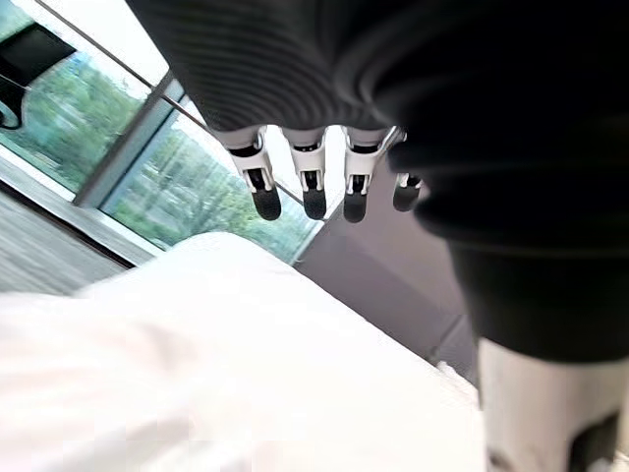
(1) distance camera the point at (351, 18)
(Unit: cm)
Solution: 5.1
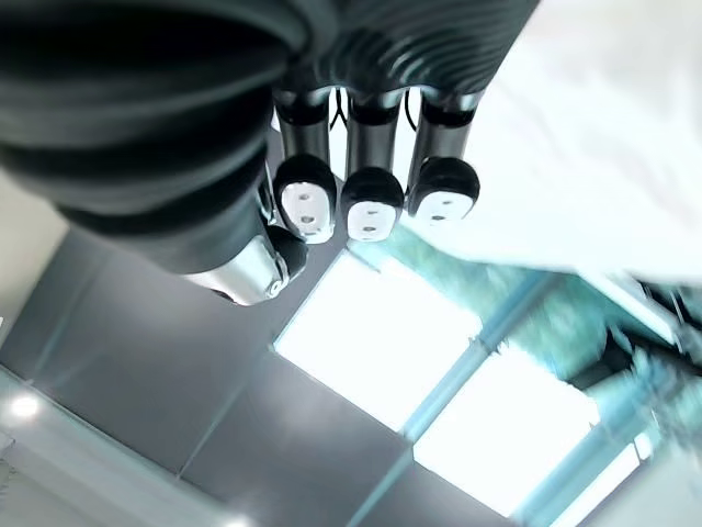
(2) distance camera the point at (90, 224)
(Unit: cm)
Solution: 7.3
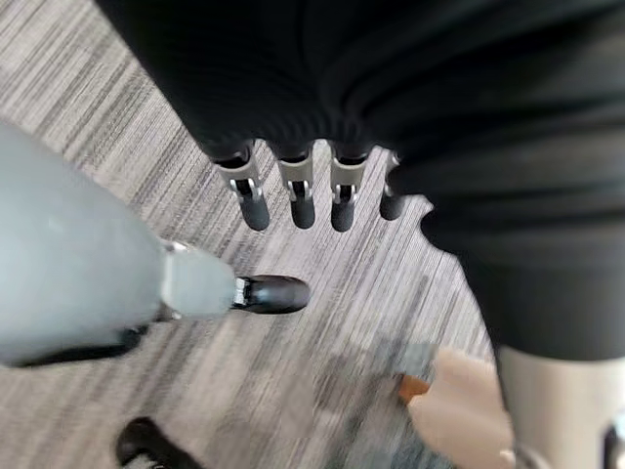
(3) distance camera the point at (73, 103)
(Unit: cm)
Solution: 50.9
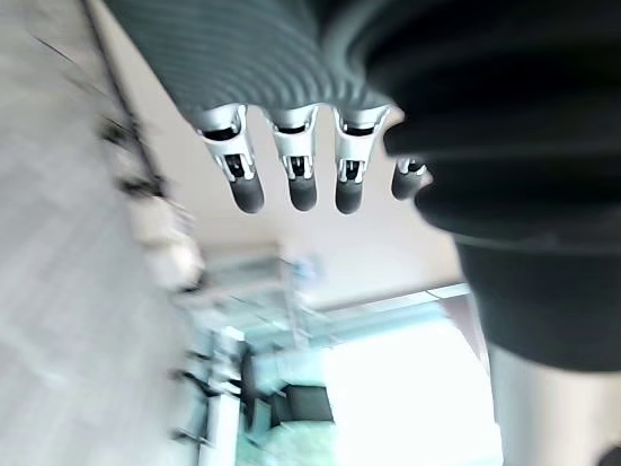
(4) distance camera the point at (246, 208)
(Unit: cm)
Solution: 17.0
